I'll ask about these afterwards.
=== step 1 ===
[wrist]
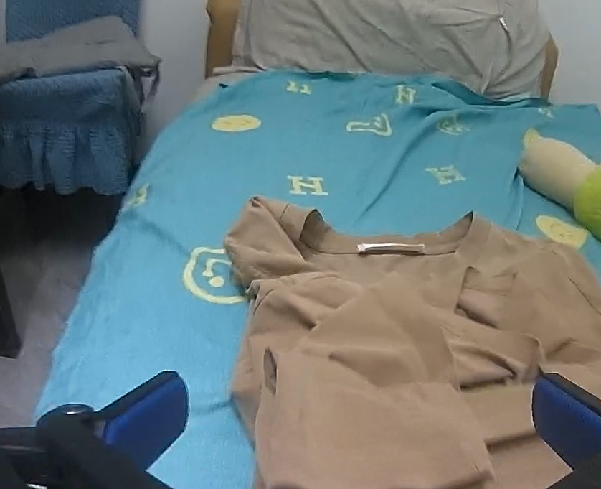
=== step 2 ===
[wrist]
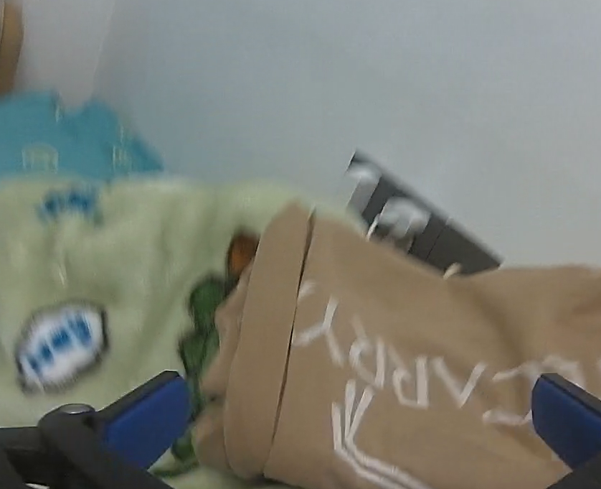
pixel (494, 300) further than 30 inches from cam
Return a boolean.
False
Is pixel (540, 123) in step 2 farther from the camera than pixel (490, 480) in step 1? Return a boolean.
True
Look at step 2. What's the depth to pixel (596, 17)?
Around 17.3 inches.
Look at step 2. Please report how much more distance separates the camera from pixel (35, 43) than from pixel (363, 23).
Around 19.0 inches.
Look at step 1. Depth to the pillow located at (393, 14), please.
Around 39.4 inches.
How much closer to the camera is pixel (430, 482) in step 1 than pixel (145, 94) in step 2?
34.5 inches.
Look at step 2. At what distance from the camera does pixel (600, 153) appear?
Around 17.9 inches.
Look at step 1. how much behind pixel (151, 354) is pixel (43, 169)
Around 23.8 inches.
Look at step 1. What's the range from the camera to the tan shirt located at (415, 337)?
Around 13.0 inches.
